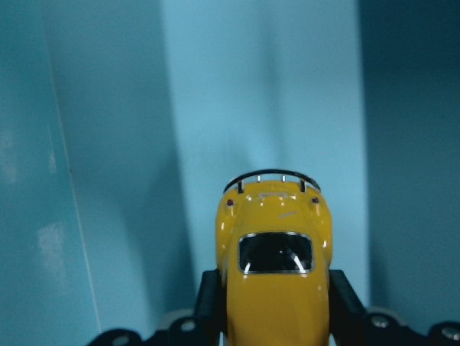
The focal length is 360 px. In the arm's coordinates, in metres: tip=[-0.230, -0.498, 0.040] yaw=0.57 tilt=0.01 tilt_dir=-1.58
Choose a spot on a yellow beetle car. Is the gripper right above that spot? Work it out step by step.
Yellow beetle car: pixel (273, 235)
Spot straight below the gripper: (272, 290)
Error right in the picture: about 0.000 m
Error up in the picture: about 0.033 m
Picture right, in the arm's axes = (cos(yaw), sin(yaw)) = (cos(0.57), sin(0.57)) = (0.842, 0.540)
Picture up, in the arm's axes = (-sin(yaw), cos(yaw)) = (-0.540, 0.842)
Move = error right * picture right + error up * picture up = 0.000 * (0.842, 0.540) + 0.033 * (-0.540, 0.842) = (-0.018, 0.028) m
New position = tip + move = (-0.230, -0.498) + (-0.018, 0.028) = (-0.248, -0.470) m
Length of the move = sqrt((-0.018)^2 + 0.028^2) = 0.033 m
Lined up (within 0.02 m)? 0.033 >= 0.02, so no
